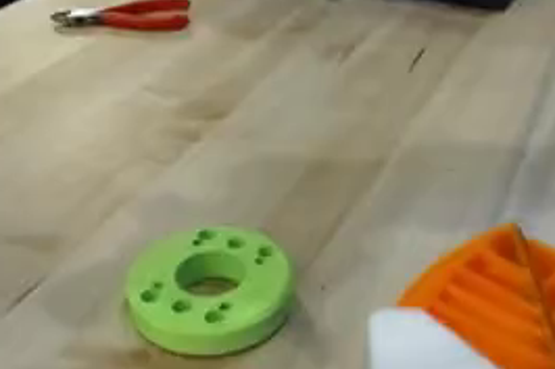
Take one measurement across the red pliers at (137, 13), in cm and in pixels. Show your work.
Physical span ≈ 12.8 cm
Edge pixels: (55, 13), (186, 13)
Span in pixels = 186 - 55 = 131 px
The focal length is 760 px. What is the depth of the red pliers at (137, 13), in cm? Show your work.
Depth = focal length · physical span / span in pixels = 760 · 12.8 / 131 = 74.3 cm
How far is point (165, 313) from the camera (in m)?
0.384
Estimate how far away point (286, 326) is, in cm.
40.5
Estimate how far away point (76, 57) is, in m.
0.675
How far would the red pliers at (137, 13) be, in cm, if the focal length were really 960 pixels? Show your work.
Depth = focal length · physical span / span in pixels = 960 · 12.8 / 131 = 93.8 cm
